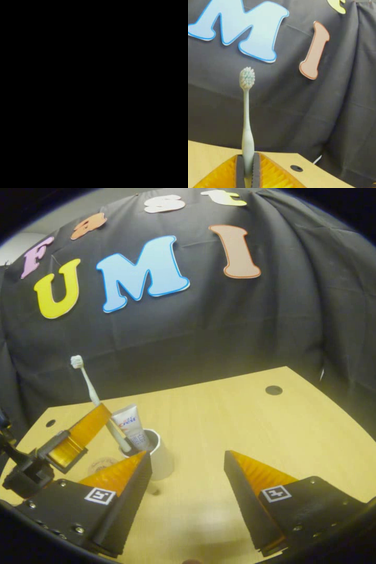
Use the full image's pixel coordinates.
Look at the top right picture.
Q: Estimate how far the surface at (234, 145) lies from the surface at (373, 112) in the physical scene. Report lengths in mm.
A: about 836 mm
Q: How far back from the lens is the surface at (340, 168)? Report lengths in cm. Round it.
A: about 88 cm
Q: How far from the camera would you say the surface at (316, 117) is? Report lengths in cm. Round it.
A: about 93 cm
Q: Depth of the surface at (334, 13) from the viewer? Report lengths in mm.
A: about 908 mm
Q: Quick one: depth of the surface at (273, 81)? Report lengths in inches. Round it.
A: about 29 in
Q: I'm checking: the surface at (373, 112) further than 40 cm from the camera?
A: yes
